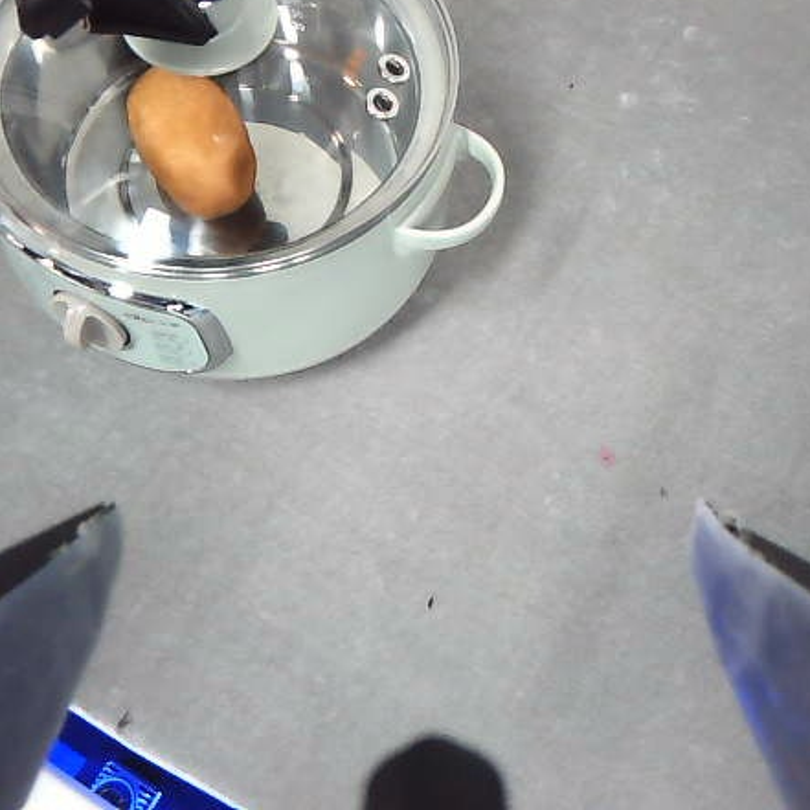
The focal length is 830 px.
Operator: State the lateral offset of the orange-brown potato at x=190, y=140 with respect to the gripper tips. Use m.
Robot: 0.119 meters to the left
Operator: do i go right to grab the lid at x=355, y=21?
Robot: no
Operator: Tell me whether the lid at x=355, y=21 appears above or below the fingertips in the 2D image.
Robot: above
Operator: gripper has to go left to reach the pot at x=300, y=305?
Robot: yes
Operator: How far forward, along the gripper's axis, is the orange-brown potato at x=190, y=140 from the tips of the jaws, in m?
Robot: roughly 0.321 meters
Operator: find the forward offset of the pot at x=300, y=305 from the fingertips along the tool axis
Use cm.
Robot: roughly 27.0 centimeters
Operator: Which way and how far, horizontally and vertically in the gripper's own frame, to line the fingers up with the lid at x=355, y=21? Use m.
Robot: 0.036 meters to the left, then 0.084 meters up
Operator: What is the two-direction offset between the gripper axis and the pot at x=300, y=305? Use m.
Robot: 0.060 meters to the left, then 0.045 meters down
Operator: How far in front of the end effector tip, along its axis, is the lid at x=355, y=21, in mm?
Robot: roughly 372 millimeters
